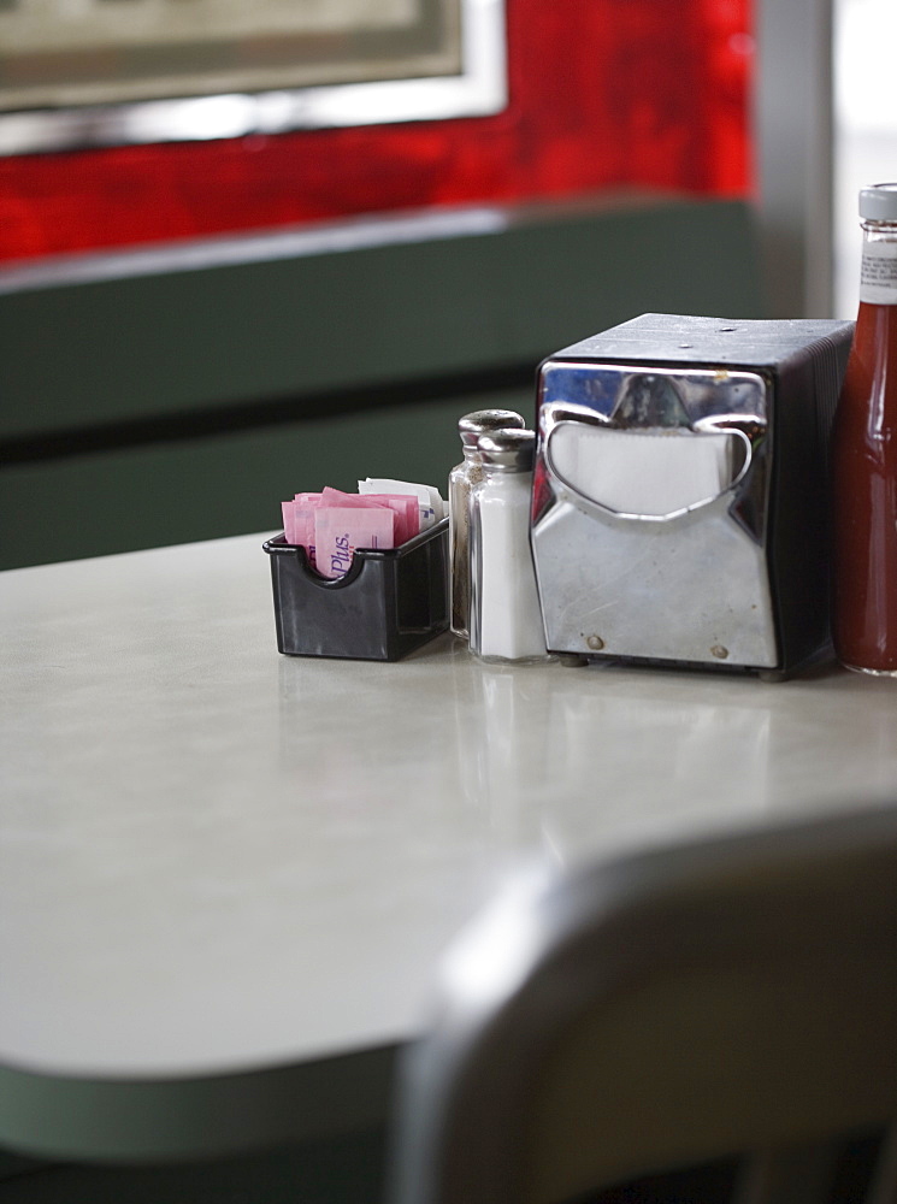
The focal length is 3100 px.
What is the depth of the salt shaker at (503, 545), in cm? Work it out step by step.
Edges: (497, 429), (510, 662)
True size ≈ 11.2 cm
Size in pixels = √((510 − 497)² + (662 − 429)²) = 233 px
Depth = focal length × true size ÷ size in pixels = 3100 × 11.2 ÷ 233 = 149.0 cm
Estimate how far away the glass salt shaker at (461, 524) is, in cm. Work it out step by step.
Edges: (511, 410), (452, 632)
True size ≈ 11.2 cm
Size in pixels = √((511 − 452)² + (632 − 410)²) = 230 px
Depth = focal length × true size ÷ size in pixels = 3100 × 11.2 ÷ 230 = 151.0 cm
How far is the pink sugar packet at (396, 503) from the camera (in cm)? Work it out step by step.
Edges: (321, 504), (419, 513)
True size ≈ 4.8 cm
Size in pixels = √((419 − 321)² + (513 − 504)²) = 98 px
Depth = focal length × true size ÷ size in pixels = 3100 × 4.8 ÷ 98 = 151.8 cm
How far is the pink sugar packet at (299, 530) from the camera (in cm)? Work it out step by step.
Edges: (319, 494), (313, 566)
True size ≈ 3.5 cm
Size in pixels = √((319 − 313)² + (566 − 494)²) = 72 px
Depth = focal length × true size ÷ size in pixels = 3100 × 3.5 ÷ 72 = 150.7 cm
